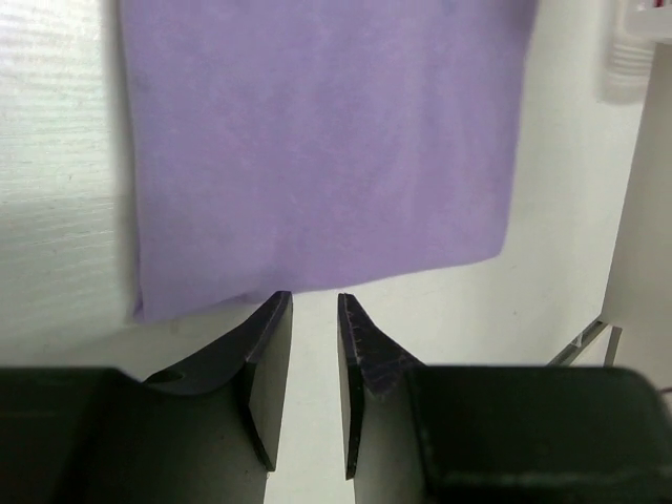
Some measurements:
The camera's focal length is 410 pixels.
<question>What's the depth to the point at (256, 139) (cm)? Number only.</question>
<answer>15.8</answer>
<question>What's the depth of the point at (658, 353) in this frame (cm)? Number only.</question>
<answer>64.1</answer>
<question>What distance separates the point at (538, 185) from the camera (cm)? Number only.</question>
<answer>35.3</answer>
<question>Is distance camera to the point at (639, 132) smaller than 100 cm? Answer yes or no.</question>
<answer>yes</answer>
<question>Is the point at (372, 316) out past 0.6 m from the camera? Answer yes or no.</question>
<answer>no</answer>
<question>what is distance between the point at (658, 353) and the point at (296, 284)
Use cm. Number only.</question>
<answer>71.4</answer>
